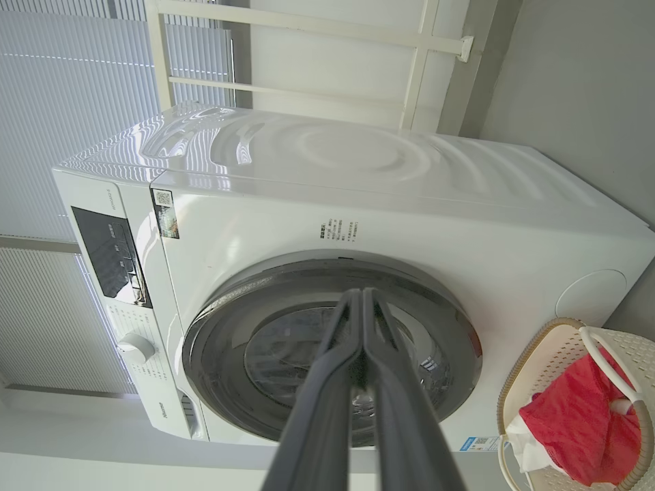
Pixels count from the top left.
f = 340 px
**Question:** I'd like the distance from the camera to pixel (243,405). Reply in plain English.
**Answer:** Pixel (243,405) has a depth from the camera of 59 centimeters.

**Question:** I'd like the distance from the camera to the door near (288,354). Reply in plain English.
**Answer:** The door near (288,354) has a depth from the camera of 58 centimeters.

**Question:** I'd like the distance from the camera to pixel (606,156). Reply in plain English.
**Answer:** Pixel (606,156) has a depth from the camera of 58 centimeters.

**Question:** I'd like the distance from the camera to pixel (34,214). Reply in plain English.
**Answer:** Pixel (34,214) has a depth from the camera of 152 centimeters.

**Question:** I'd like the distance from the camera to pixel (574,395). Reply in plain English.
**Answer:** Pixel (574,395) has a depth from the camera of 43 centimeters.

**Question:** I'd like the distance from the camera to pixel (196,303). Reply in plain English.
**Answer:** Pixel (196,303) has a depth from the camera of 50 centimeters.

